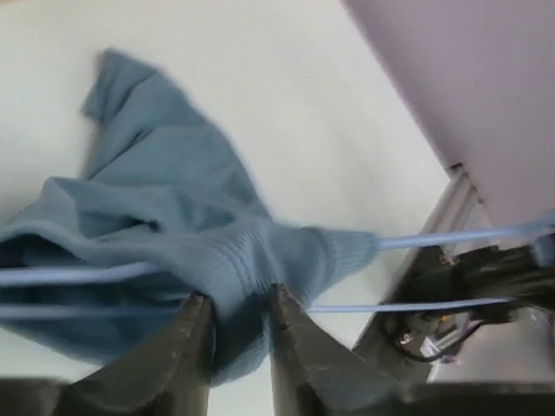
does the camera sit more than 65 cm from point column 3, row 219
no
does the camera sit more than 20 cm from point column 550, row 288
yes
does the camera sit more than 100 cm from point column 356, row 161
no
